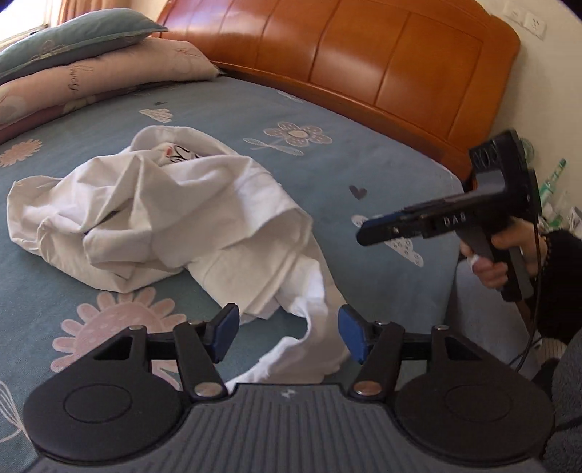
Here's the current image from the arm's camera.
Operator: please estimate depth for pixel [494, 90]
In millimeters, please. Leave out the unit.
Robot: 536
Operator: The blue flowered bed sheet at [363, 174] — depth, in millimeters? Leave out the unit.
Robot: 531
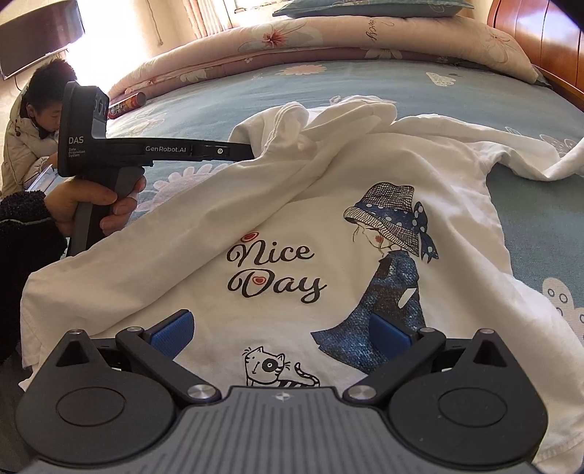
Operator: please estimate depth for the white shirt at [292, 225]
In millimeters, please. Leave out the unit.
Robot: 213
Operator: Pixel [265, 197] — depth, in millimeters? Leave out the unit.
Robot: 212
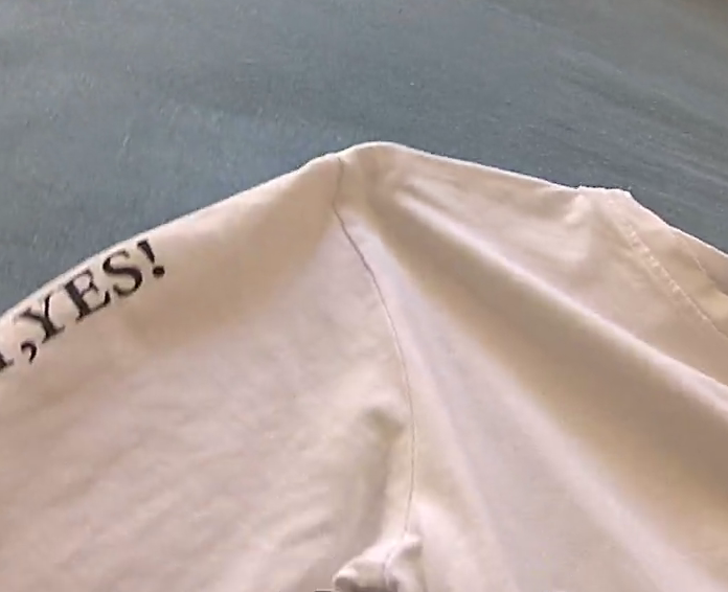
Operator: please estimate depth for the white long-sleeved shirt at [237, 454]
In millimeters, please. Leave out the unit.
Robot: 216
Operator: The blue flowered bedsheet at [133, 88] — depth, in millimeters? Leave out the unit.
Robot: 310
